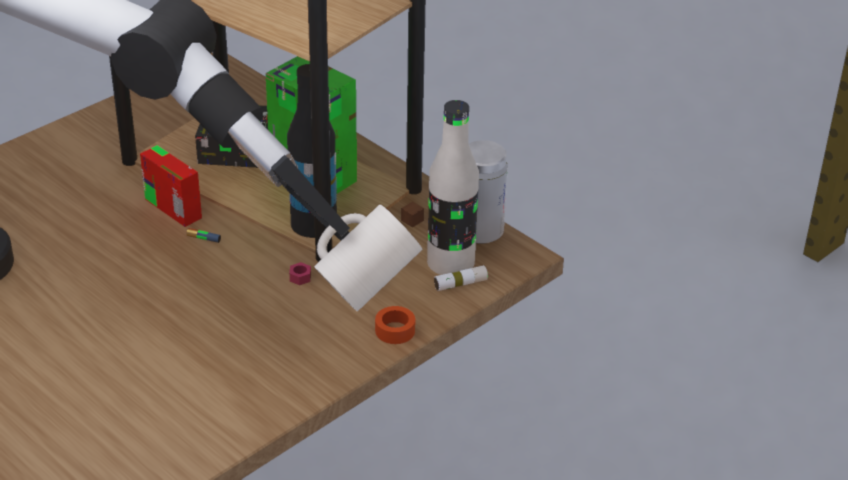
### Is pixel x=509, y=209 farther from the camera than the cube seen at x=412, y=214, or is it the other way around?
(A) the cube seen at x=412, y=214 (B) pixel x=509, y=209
B

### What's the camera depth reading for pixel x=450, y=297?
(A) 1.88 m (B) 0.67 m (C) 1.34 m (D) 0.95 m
A

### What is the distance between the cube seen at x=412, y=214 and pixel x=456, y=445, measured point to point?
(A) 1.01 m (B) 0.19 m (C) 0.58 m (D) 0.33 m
A

